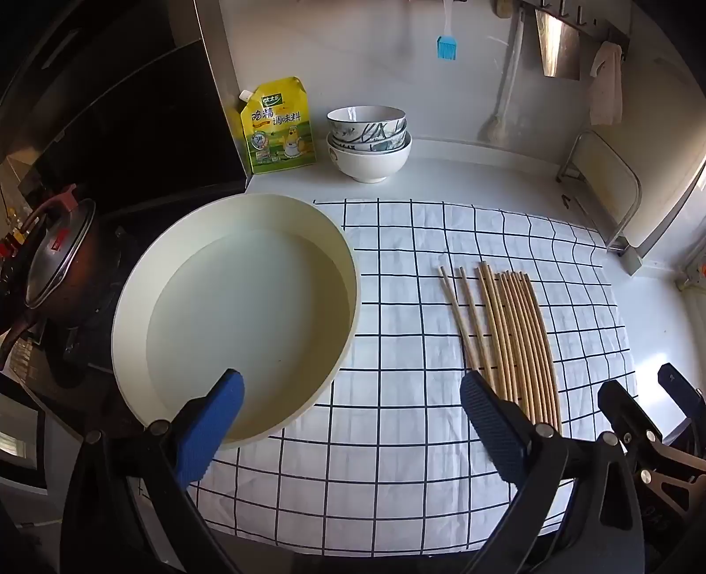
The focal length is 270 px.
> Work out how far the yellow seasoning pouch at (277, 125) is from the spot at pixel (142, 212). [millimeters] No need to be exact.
363 mm
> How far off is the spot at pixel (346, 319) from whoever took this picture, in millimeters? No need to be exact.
278 mm
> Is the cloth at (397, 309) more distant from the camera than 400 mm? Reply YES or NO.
NO
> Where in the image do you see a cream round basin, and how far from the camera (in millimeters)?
(132, 317), 253 mm
